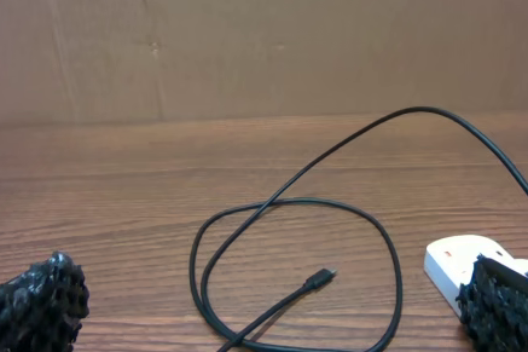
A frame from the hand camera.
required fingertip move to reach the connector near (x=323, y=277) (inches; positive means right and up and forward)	(1.3, -6.8, 6.8)
